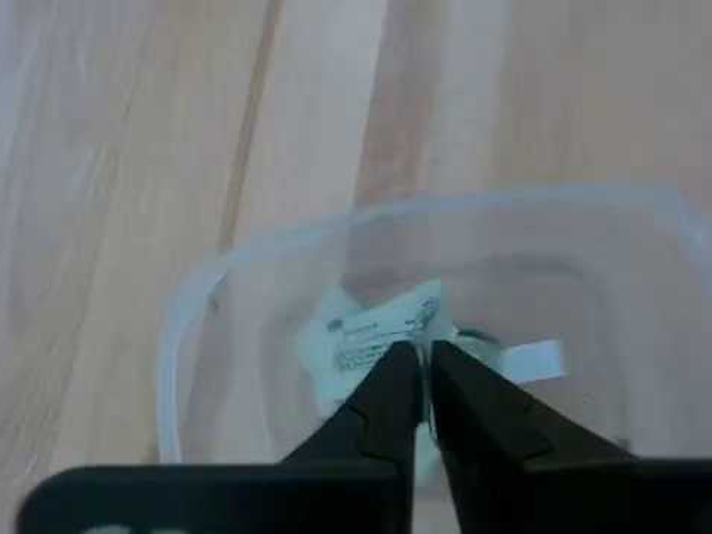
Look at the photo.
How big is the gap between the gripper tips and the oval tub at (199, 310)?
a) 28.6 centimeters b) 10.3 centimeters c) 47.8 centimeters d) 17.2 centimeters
b
